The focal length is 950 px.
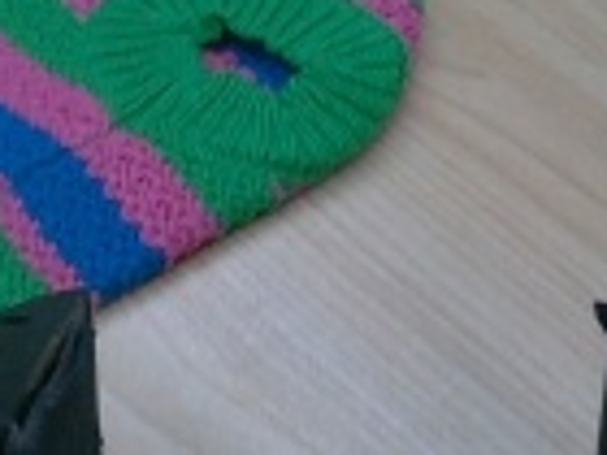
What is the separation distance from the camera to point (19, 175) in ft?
0.597

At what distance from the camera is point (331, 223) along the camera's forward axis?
19.2cm

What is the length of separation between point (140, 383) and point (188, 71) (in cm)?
6.9

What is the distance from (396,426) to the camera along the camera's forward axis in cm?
16.7

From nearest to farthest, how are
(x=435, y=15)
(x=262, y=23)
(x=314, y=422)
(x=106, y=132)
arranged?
1. (x=314, y=422)
2. (x=106, y=132)
3. (x=262, y=23)
4. (x=435, y=15)

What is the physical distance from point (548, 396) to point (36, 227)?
100mm

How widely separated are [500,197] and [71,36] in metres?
0.098

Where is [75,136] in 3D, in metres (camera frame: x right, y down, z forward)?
(-0.046, -0.018, 0.188)

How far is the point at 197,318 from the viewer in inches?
6.92

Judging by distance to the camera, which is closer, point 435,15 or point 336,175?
point 336,175

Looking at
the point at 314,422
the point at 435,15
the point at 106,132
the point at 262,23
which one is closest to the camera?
the point at 314,422

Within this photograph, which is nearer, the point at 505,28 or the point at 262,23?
the point at 262,23

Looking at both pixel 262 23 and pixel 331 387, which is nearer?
pixel 331 387

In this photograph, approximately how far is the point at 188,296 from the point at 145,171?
27 mm

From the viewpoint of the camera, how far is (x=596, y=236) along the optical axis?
0.646 ft

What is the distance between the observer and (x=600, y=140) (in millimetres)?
213

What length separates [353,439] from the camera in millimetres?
164

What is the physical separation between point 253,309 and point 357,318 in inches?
0.78

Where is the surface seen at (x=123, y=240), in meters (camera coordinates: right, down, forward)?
(-0.034, 0.003, 0.177)

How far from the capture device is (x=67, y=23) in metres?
0.208

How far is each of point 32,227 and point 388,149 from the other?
77 mm

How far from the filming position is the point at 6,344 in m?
0.086

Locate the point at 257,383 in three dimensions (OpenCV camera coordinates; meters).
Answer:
(-0.008, 0.028, 0.169)
